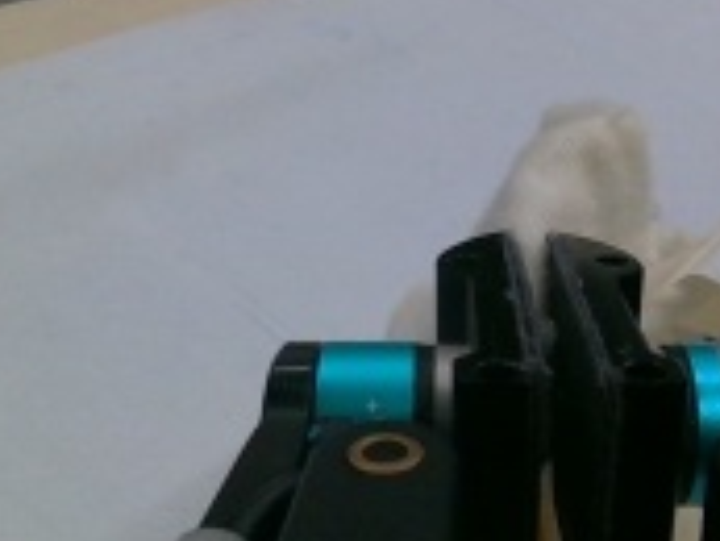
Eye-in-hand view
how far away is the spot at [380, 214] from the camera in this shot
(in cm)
Looks like 27.4 cm.
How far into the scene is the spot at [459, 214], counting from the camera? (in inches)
Depth: 10.9 in.
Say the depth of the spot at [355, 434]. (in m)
Roughly 0.074 m from the viewpoint.
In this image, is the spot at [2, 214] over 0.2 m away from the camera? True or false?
true
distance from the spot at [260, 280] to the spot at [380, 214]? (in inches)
Roughly 1.8 in.
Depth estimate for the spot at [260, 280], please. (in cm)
Roughly 24.8 cm.
